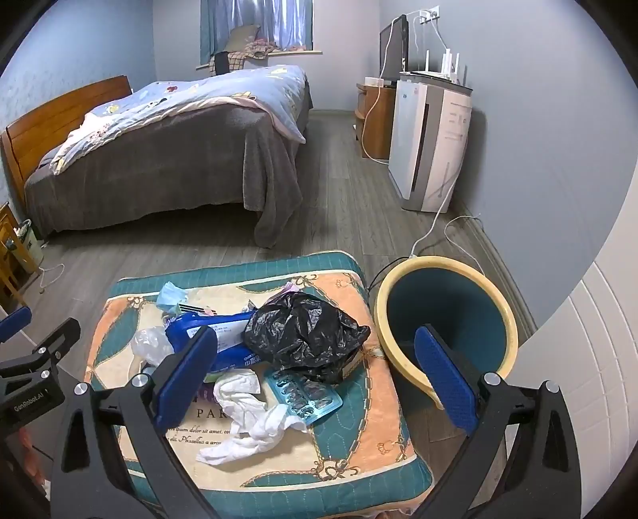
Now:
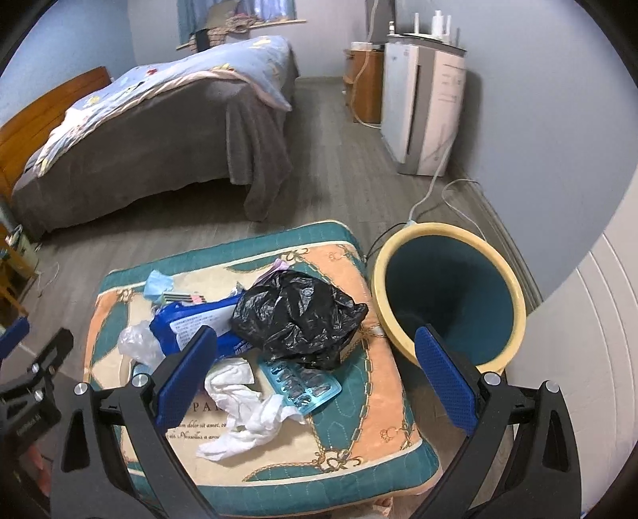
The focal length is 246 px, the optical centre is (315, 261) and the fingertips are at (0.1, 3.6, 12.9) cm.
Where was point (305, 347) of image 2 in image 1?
[311, 361]
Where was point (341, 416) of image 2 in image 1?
[341, 428]
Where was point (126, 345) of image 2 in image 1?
[141, 346]
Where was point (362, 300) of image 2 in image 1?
[365, 323]
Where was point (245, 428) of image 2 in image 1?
[249, 435]
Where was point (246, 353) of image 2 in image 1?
[255, 366]
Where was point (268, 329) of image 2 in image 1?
[278, 344]
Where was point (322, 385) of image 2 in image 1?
[325, 399]
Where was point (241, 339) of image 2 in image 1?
[251, 352]
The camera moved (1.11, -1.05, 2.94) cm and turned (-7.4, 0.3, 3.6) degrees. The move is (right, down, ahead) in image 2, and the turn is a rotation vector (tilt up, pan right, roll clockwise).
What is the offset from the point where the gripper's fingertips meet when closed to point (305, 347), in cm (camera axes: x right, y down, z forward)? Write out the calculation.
Match in image 1: (311, 361)
Lens distortion: too large to triangulate
Estimated depth: about 24.4 cm
Right of the camera: about -1.1 cm
Down from the camera: about 8.9 cm
From the fingertips = (right, down, depth) - fingertips = (-1.1, 8.9, 24.4) - (0.1, 3.6, 12.9) = (-1.2, 5.3, 11.5) cm
Between the fingers? no
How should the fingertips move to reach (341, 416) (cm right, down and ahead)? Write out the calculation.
Match in image 1: (341, 428)
Lens distortion: too large to triangulate
Estimated depth: about 23.1 cm
Right of the camera: about 2.8 cm
Down from the camera: about 17.0 cm
From the fingertips = (right, down, depth) - fingertips = (2.8, 17.0, 23.1) - (0.1, 3.6, 12.9) = (2.7, 13.4, 10.2) cm
Between the fingers? no
